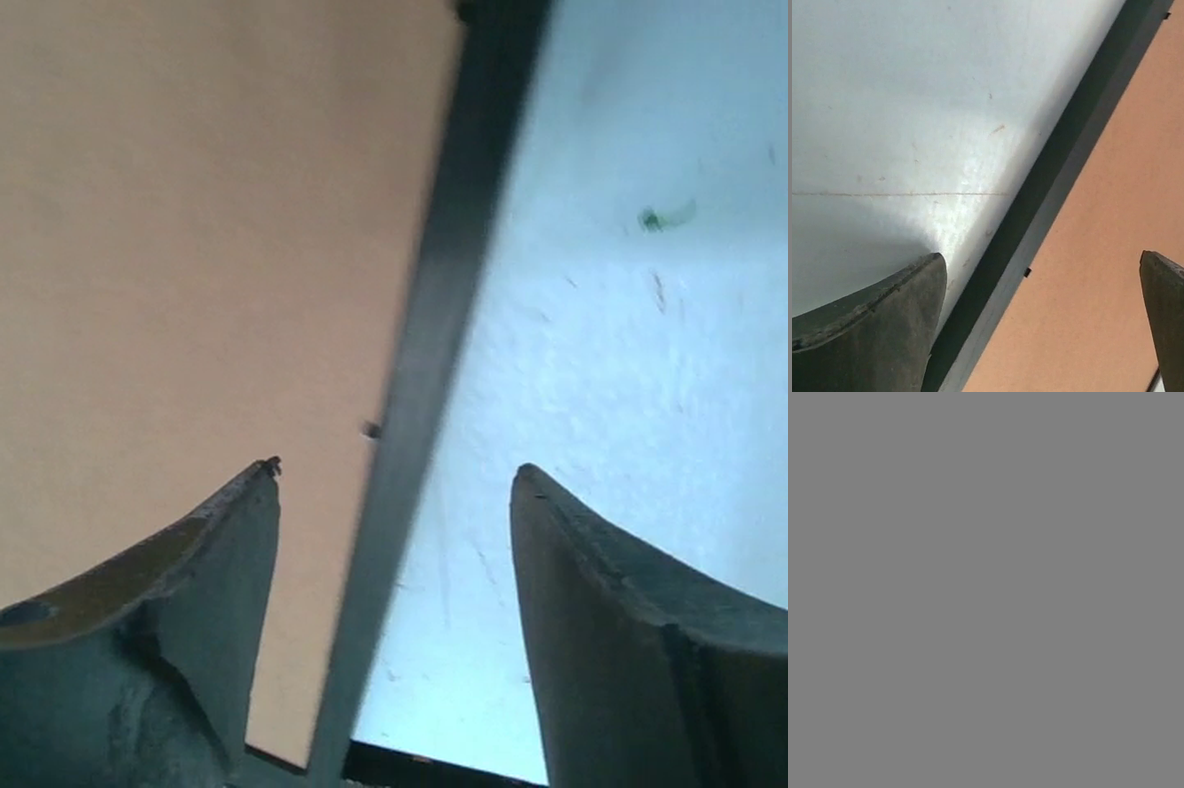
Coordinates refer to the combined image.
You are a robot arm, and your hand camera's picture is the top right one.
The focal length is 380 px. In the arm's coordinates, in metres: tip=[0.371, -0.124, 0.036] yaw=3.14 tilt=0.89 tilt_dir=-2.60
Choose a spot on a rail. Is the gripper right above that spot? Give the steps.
Rail: at (1080, 133)
Going straight down, the gripper lands at: (996, 238)
Gap right in the image ~ 0.046 m
Gap up in the image ~ 0.039 m
Image right, in the arm's axes = (cos(yaw), sin(yaw)) = (cos(3.14), sin(3.14)) = (-1.000, 0.002)
Image up, in the arm's axes = (-sin(yaw), cos(yaw)) = (-0.002, -1.000)
Move = gap right * image right + gap up * image up = 0.046 * (-1.000, 0.002) + 0.039 * (-0.002, -1.000) = (-0.046, -0.039) m
New position = tip + move = (0.371, -0.124) + (-0.046, -0.039) = (0.325, -0.163) m
Length of the move = sqrt((-0.046)**2 + (-0.039)**2) = 0.060 m
Lined up (within 0.02 m)? 0.060 >= 0.02, so no
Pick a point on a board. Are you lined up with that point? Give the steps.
Board: at (1159, 177)
Going straight down, the gripper lands at: (996, 238)
Gap right in the image ~ 0.148 m
Gap up in the image ~ -0.014 m (measured parallel to the ground, though from here the point appears above the landing spot)
Image right, in the arm's axes = (cos(yaw), sin(yaw)) = (cos(3.14), sin(3.14)) = (-1.000, 0.002)
Image up, in the arm's axes = (-sin(yaw), cos(yaw)) = (-0.002, -1.000)
Move = gap right * image right + gap up * image up = 0.148 * (-1.000, 0.002) + (-0.014) * (-0.002, -1.000) = (-0.148, 0.014) m
New position = tip + move = (0.371, -0.124) + (-0.148, 0.014) = (0.223, -0.110) m
Length of the move = sqrt((-0.148)**2 + 0.014**2) = 0.149 m
Lined up (within 0.02 m)? 0.149 >= 0.02, so no
